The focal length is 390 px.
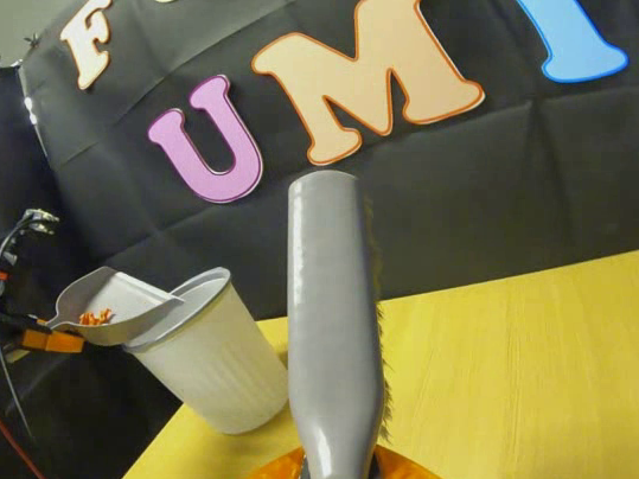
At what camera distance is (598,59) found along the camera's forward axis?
0.444m

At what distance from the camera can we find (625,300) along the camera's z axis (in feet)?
1.414

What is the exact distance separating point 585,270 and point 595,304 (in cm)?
11.8

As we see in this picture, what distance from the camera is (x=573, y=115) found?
510 millimetres

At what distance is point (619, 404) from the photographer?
0.948ft

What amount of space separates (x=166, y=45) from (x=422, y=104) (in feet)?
1.945

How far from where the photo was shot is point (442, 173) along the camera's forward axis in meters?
0.638

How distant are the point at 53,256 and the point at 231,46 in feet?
3.018

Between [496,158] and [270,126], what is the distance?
0.425 m

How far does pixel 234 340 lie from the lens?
517mm

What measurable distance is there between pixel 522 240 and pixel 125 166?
94.7 cm

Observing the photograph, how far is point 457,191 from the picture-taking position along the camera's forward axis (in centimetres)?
64.1

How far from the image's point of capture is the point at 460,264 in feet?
2.260

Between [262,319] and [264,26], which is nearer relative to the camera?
[264,26]

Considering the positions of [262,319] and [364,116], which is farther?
[262,319]

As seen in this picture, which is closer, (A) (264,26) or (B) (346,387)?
(B) (346,387)

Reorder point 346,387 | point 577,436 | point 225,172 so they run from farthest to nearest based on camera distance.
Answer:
point 225,172
point 577,436
point 346,387

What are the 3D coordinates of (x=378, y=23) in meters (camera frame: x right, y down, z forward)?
(0.096, -0.439, 0.564)

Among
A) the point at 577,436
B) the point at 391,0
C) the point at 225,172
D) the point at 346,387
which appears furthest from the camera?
the point at 225,172

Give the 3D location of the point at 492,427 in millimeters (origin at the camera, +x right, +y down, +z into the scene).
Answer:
(204, 245, 360)

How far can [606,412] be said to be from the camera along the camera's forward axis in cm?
29.1

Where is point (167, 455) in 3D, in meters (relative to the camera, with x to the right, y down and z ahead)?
(-0.296, 0.449, 0.563)

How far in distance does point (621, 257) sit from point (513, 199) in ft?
0.805
